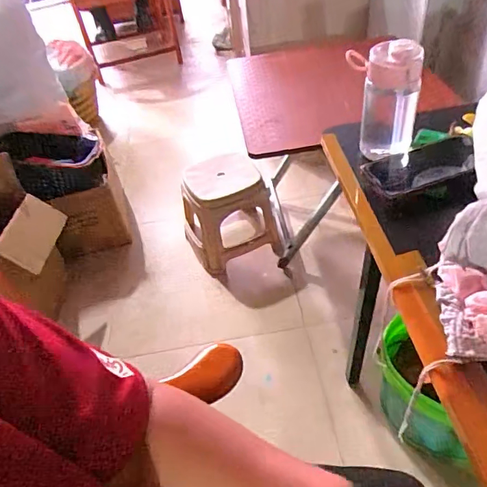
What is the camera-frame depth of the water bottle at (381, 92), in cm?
60.3
